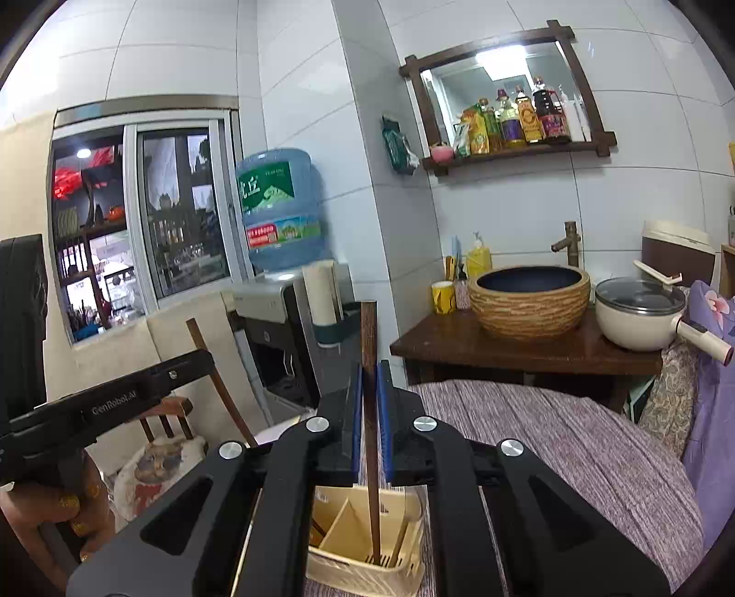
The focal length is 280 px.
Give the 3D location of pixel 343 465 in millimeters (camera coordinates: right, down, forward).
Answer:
(-6, 43, 63)

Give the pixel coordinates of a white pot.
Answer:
[638, 317]

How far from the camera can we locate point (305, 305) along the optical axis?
798 mm

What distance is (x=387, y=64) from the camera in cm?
87.4

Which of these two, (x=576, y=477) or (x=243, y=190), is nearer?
(x=576, y=477)

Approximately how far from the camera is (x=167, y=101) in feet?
2.156

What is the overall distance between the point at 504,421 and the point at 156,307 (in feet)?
3.317

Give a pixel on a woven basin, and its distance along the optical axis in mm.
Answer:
(528,298), 592 mm

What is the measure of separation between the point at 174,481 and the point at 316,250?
802 mm

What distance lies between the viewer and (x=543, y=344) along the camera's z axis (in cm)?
62.3

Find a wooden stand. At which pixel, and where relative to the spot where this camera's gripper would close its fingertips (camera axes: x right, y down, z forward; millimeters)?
[505,349], offset (355, 98, 532)

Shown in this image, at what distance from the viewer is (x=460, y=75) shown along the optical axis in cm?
82.8

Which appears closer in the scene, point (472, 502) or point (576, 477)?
point (472, 502)

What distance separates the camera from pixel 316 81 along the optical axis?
2.569 feet

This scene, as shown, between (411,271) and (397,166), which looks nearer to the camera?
(397,166)

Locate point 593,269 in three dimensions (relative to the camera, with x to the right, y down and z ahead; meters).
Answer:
(0.813, -0.100, 0.776)

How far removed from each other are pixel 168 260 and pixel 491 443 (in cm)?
106.9

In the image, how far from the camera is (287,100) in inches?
34.95

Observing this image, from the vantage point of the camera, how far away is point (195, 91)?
2.413ft

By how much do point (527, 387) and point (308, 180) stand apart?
32.79 inches
